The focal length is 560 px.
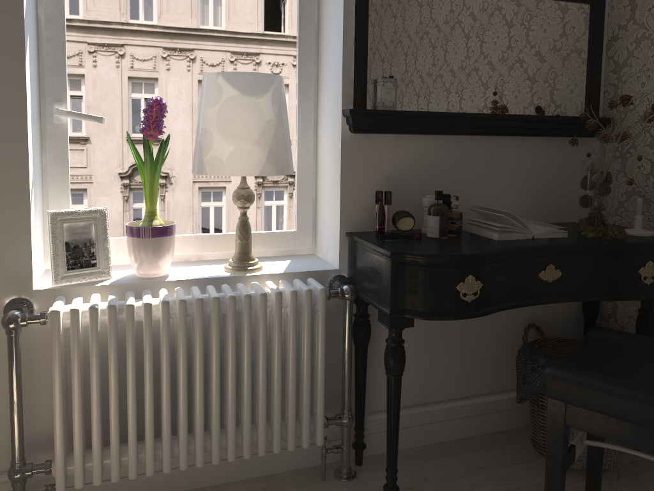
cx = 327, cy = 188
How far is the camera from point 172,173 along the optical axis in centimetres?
198

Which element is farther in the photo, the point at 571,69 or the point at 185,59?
the point at 571,69

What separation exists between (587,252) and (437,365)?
0.69 meters

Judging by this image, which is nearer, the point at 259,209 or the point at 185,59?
the point at 185,59

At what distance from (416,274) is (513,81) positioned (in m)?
0.93

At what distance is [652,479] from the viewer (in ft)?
6.32

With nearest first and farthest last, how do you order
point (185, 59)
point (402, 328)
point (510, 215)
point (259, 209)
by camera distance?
point (402, 328) → point (510, 215) → point (185, 59) → point (259, 209)

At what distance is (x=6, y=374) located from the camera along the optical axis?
1.63 meters

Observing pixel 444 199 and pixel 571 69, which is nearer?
pixel 444 199

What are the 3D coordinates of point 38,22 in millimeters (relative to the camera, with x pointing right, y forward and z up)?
(-930, 1813, 536)

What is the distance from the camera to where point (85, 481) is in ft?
5.66

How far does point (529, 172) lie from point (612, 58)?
0.57 meters

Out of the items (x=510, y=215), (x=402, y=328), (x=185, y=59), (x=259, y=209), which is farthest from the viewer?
(x=259, y=209)

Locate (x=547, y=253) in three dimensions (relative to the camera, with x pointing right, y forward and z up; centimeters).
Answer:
(70, 178, -20)

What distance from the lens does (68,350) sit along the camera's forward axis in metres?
1.68

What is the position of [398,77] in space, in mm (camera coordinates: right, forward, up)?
(250, 1957, 385)

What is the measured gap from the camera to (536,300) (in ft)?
5.85

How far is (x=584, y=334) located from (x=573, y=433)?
1.66 ft

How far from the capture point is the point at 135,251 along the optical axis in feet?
5.81

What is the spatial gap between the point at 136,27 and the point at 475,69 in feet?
3.94

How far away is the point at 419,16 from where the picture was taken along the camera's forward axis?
1.96 m

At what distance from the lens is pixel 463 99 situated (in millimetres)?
2051

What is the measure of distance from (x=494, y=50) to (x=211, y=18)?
1031 mm
